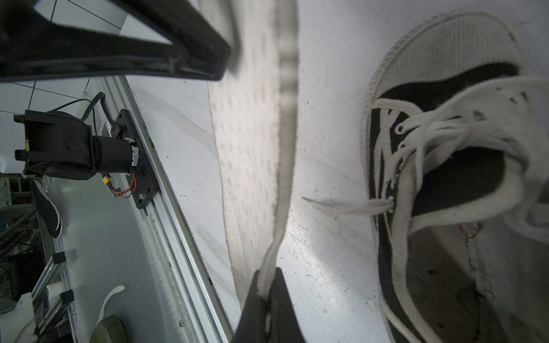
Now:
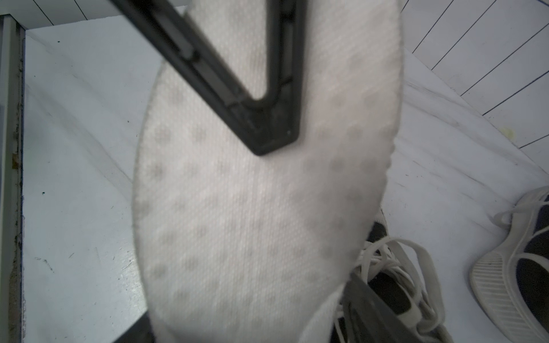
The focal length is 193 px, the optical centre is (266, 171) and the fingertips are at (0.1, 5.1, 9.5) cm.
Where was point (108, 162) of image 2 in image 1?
[187, 122]
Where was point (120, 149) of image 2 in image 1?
[189, 108]
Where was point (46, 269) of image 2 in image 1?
[187, 200]
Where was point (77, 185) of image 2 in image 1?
[179, 146]
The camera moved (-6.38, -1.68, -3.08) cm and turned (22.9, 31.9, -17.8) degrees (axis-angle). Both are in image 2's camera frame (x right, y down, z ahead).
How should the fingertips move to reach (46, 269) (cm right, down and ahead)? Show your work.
In image 1: (187, 200)
Lens distortion: small
With the camera's turn undone = (187, 200) rotated by (-22.9, -31.9, 17.8) degrees = (-72, 264)
Parallax in x = -72 - 46 = -118 px
Pixels from centre = -72 - 266 = -338 px
Depth = (focal length * move right - pixels from centre * move ahead) / parallax = (193 * (-6.38) - (-338) * (-3.08)) / (-118) = (-1231.34 - 1041.04) / (-118) = -2272.38 / (-118) = 19.3 cm
Right of the camera ≈ -22.1 cm
Down from the camera ≈ 9.2 cm
Offset = (right, down, depth) - fingertips = (-22.1, 9.2, 19.3) - (0.1, 5.1, 9.5) = (-22.2, 4.1, 9.8) cm
Is that point where the fingertips would close? no
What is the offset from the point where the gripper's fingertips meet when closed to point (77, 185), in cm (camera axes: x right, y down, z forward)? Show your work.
In image 1: (179, 146)
Lens distortion: small
With the camera's turn undone = (179, 146) rotated by (-22.9, -31.9, 17.8) degrees = (-10, 168)
Parallax in x = -10 - 77 = -87 px
Pixels from centre = -10 - 266 = -276 px
Depth = (focal length * move right - pixels from centre * move ahead) / parallax = (193 * (-6.38) - (-276) * (-3.08)) / (-87) = (-1231.34 - 850.08) / (-87) = -2081.42 / (-87) = 23.9 cm
Right of the camera ≈ -23.6 cm
Down from the camera ≈ 1.7 cm
Offset = (right, down, depth) - fingertips = (-23.6, 1.7, 23.9) - (0.1, 5.1, 9.5) = (-23.7, -3.4, 14.4) cm
Is that point where the fingertips would close? no
